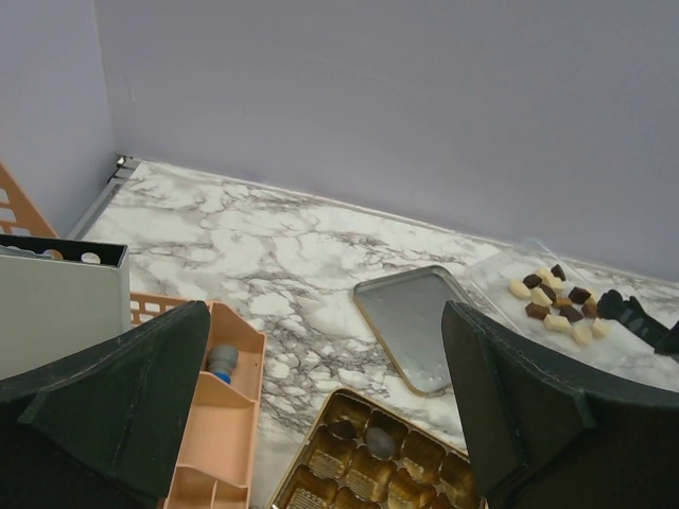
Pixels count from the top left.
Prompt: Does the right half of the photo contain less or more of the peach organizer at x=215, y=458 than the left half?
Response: Less

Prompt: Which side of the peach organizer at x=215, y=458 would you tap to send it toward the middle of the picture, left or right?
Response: Left

